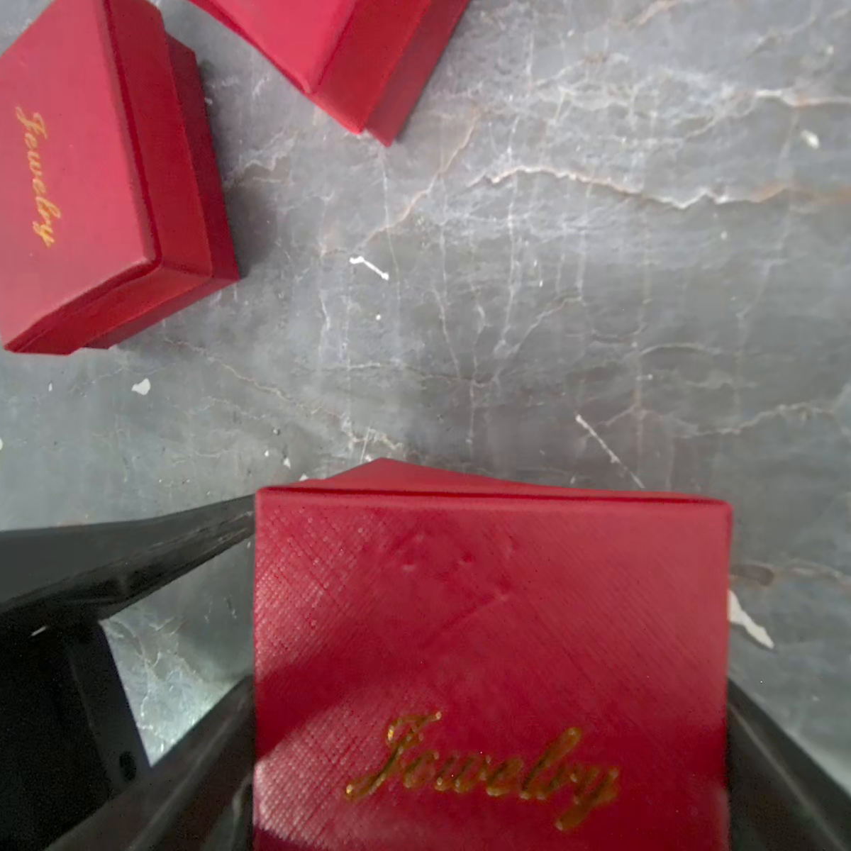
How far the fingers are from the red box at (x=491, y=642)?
2.4 centimetres
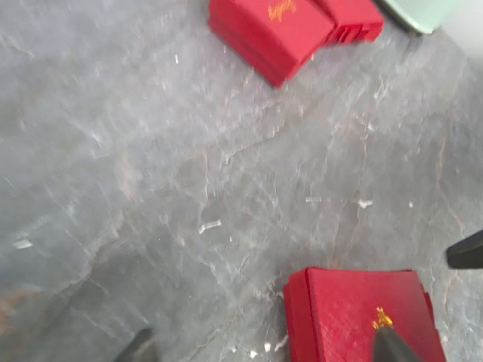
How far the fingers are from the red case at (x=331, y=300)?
8.9 centimetres
